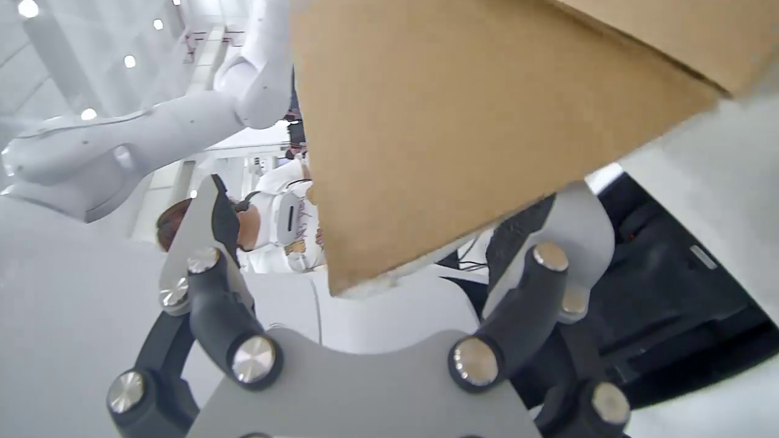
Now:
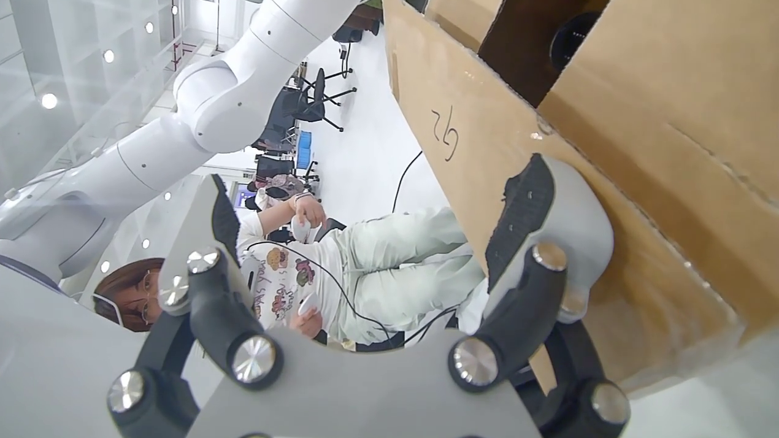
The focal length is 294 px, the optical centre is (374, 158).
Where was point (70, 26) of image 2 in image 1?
[86, 40]
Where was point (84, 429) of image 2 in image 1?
[107, 343]
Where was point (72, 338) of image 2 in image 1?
[87, 256]
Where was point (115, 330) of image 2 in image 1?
[138, 250]
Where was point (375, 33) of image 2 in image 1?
out of view
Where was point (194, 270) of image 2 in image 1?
on the gripper
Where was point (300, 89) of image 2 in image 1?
hidden
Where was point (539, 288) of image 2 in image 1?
on the gripper
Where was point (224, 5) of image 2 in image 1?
out of view
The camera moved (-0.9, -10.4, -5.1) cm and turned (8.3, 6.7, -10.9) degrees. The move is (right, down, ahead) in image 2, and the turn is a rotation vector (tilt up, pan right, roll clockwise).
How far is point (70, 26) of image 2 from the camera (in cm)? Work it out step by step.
Same point in image 1: (86, 40)
Lens distortion: too large to triangulate
Estimated depth ≈ 385.1 cm
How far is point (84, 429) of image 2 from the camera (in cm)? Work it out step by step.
Same point in image 1: (107, 343)
Lens distortion: too large to triangulate
Estimated depth ≈ 21.4 cm
